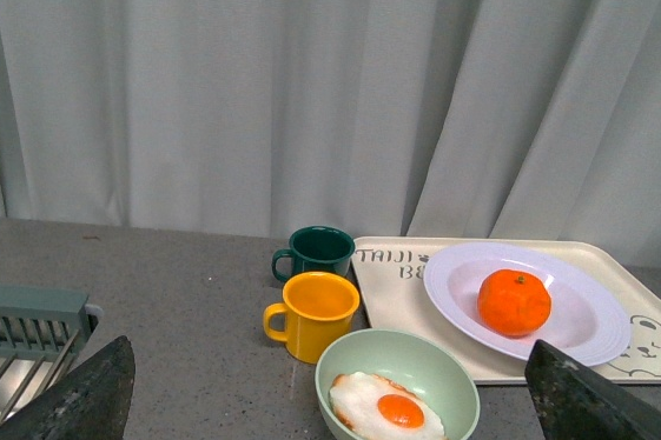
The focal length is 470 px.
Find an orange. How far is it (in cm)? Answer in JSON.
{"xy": [513, 297], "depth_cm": 49.8}
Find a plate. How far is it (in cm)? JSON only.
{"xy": [586, 325], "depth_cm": 55.4}
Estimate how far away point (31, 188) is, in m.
0.665
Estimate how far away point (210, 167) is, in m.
0.635
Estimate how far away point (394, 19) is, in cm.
51.9
